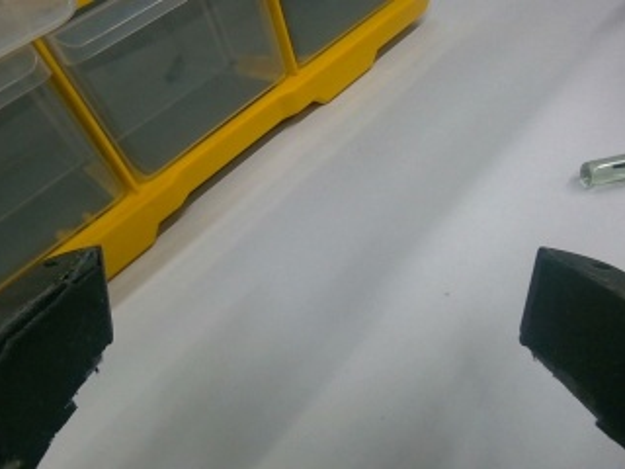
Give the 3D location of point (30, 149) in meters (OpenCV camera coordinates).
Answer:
(-0.122, -0.037, 0.172)

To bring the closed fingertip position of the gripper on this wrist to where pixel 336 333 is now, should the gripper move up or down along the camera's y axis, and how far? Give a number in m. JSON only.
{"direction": "down", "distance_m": 0.030}

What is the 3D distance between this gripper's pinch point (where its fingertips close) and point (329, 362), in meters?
0.058

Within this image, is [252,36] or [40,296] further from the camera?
[252,36]

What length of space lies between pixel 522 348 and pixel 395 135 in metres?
0.136

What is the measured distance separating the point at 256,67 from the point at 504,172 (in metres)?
0.145

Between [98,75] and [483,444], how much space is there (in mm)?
203

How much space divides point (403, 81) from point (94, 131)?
19.1 cm

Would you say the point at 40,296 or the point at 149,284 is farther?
the point at 149,284

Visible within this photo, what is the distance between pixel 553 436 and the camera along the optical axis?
0.412 feet

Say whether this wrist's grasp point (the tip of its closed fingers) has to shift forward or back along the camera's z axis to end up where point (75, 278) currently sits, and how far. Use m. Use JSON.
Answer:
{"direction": "back", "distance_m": 0.040}

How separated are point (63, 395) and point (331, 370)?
0.100 meters

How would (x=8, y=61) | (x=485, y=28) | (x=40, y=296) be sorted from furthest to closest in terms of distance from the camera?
(x=485, y=28) → (x=8, y=61) → (x=40, y=296)

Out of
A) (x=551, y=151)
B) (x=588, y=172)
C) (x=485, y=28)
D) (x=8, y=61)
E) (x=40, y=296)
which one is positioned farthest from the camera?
(x=485, y=28)

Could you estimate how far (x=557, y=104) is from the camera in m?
0.227

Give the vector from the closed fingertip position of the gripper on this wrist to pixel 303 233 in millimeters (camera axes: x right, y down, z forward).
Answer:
(-5, -8, 90)

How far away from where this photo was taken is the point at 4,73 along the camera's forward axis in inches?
6.00

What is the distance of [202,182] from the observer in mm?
253

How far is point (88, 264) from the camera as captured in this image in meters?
0.079

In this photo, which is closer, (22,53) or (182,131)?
(22,53)

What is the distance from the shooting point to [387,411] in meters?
0.140

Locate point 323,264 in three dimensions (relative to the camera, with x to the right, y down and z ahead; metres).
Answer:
(0.004, 0.013, 0.188)

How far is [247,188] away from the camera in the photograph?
0.239 meters

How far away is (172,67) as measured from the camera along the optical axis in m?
0.205

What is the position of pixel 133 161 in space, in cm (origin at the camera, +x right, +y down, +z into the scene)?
(-9.1, -3.7, 20.8)

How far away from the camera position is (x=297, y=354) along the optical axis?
161 mm
